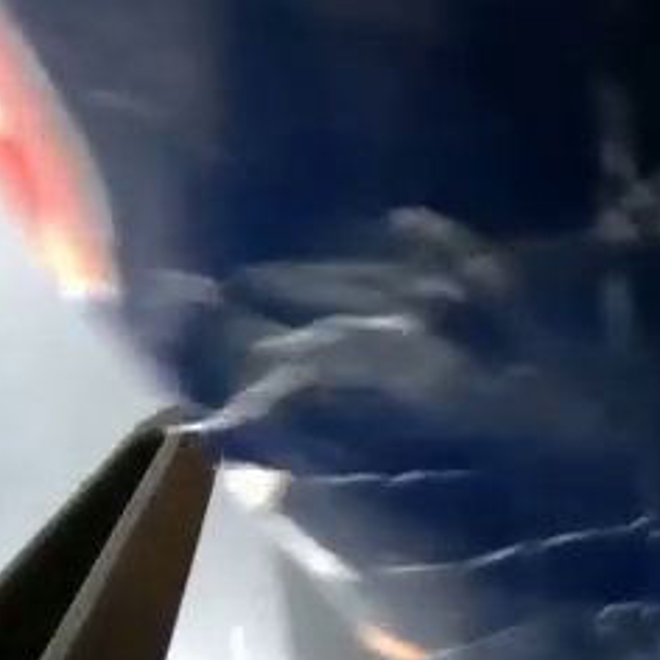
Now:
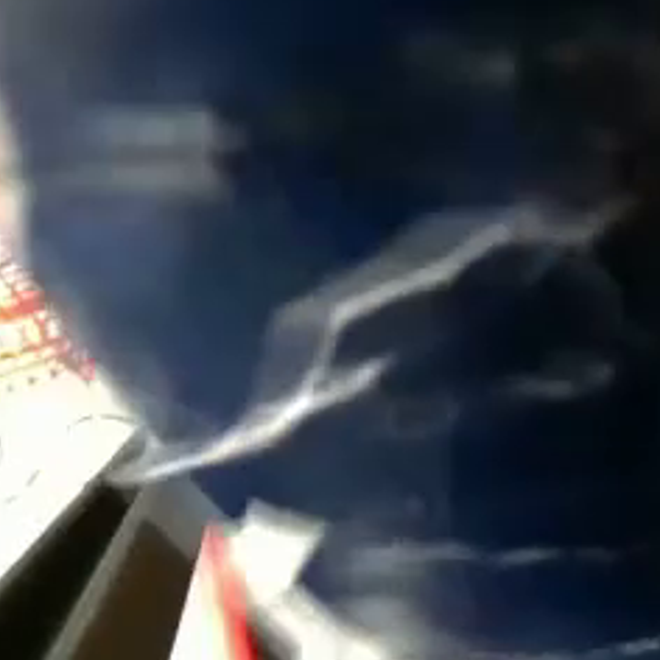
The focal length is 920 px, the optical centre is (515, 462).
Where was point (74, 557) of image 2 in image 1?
on the gripper
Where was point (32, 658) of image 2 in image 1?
on the gripper
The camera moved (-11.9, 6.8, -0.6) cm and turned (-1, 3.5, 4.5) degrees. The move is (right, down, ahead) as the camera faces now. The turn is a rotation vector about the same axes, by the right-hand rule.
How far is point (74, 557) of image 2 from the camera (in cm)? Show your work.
In image 1: it moves with the camera, so can't triangulate
Depth ~ 9.2 cm
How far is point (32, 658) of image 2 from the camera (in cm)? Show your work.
In image 1: it moves with the camera, so can't triangulate
Depth ~ 8.4 cm
